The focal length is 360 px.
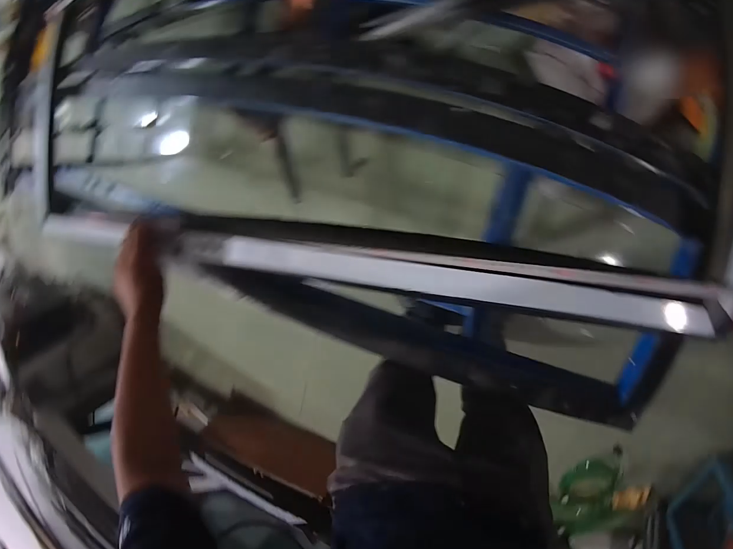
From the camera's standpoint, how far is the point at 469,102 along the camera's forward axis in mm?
358

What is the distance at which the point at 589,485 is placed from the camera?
124.8 centimetres

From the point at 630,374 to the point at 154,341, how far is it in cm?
67.5

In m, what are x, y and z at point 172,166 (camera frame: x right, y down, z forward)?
(-1.221, -0.667, 1.956)

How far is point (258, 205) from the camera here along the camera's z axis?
1284 millimetres

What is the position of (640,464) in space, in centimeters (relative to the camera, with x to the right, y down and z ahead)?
(124.5, 89.3, 115.4)

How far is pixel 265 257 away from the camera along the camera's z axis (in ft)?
1.445

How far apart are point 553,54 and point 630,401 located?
986mm

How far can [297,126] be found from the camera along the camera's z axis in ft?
3.930

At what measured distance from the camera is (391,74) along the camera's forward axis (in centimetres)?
37.7

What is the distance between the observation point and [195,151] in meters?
1.663

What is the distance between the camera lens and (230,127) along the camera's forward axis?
4.287ft

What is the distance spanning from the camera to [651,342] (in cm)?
38.1

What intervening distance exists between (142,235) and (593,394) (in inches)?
27.34

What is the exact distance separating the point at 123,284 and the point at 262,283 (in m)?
0.236

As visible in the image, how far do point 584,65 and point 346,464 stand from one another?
117.2 centimetres

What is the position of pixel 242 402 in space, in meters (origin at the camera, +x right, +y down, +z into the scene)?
(-0.670, 0.669, 1.763)
